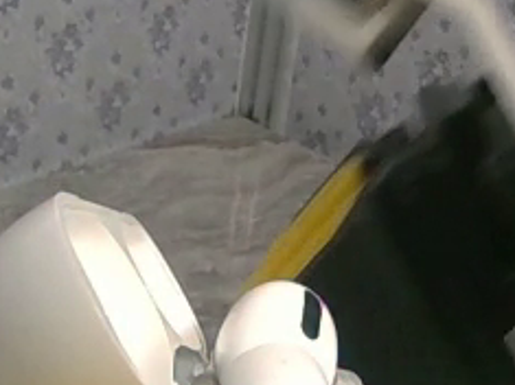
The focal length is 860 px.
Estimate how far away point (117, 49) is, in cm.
78.0
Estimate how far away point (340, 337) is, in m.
0.190
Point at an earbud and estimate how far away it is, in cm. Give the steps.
Pixel: (277, 342)
Edge pixels: (215, 340), (336, 340)
Size in pixels = 336 − 215 = 121 px
Real size ≈ 1.1 cm
Depth = focal length × real size ÷ size in pixels = 860 × 1.1 ÷ 121 = 7.8 cm
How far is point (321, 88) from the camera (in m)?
0.927
